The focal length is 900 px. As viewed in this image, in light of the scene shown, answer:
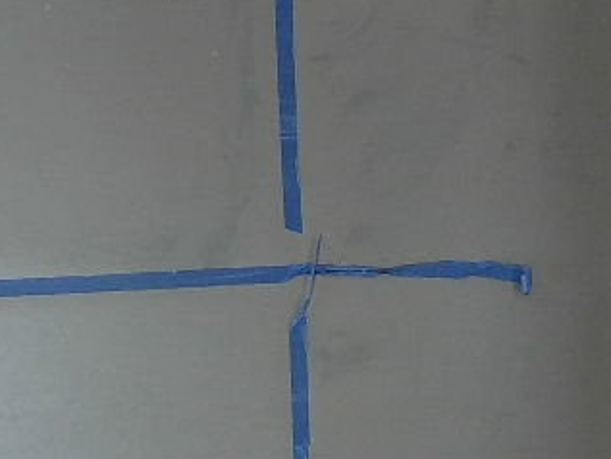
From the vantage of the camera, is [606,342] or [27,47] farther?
[606,342]

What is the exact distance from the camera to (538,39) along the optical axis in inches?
20.18

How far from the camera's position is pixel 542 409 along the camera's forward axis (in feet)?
1.72

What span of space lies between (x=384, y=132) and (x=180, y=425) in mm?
202

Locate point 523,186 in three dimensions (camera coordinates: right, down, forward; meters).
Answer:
(0.121, -0.024, 0.516)

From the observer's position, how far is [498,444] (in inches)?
20.60

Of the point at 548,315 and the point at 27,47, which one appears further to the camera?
the point at 548,315

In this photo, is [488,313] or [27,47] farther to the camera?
[488,313]

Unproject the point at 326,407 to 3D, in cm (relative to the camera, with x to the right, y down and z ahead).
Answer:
(1.2, 10.3, 51.2)

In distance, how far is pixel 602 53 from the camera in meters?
0.52

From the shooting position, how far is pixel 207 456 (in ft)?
1.66

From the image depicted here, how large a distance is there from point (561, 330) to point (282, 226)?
0.560 ft

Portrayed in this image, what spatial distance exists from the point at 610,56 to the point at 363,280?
183 millimetres

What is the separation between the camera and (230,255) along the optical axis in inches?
19.78

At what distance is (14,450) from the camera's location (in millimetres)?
496

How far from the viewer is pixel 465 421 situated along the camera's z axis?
521 millimetres

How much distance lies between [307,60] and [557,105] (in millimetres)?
141

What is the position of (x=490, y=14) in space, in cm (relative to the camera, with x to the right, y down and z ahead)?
(10.0, -11.7, 50.9)

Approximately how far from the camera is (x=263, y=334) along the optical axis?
507 millimetres

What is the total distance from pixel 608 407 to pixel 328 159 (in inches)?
8.52

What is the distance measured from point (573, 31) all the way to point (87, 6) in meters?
0.27
